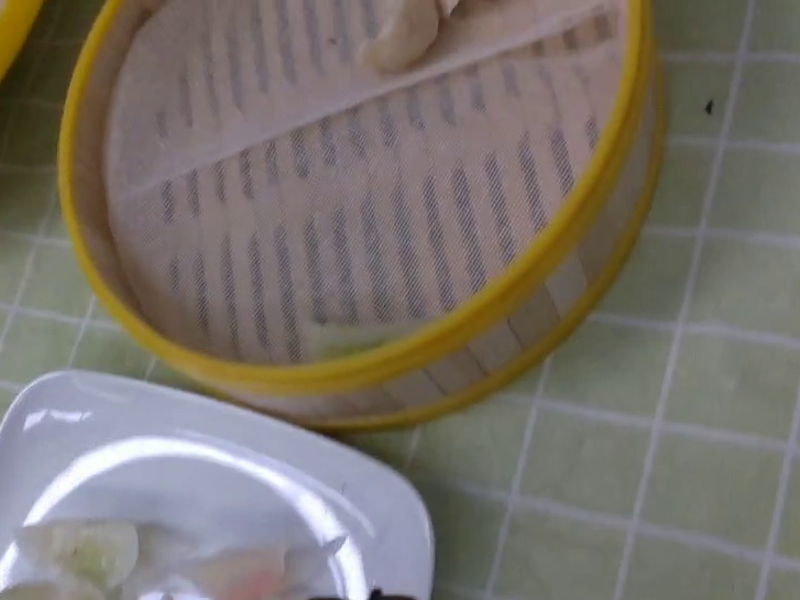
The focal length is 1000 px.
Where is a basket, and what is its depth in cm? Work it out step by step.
Location: (355, 303)
Edge pixels: (65, 214), (645, 214)
Apparent size = 645 - 65 = 580 px
Real size ≈ 24.8 cm
Distance from the camera = focal length × real size / apparent size = 1000 × 24.8 / 580 = 42.8 cm
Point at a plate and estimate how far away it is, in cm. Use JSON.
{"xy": [121, 448], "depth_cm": 47.0}
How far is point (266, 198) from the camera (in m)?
0.461
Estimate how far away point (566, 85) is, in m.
0.407
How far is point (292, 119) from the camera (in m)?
0.469
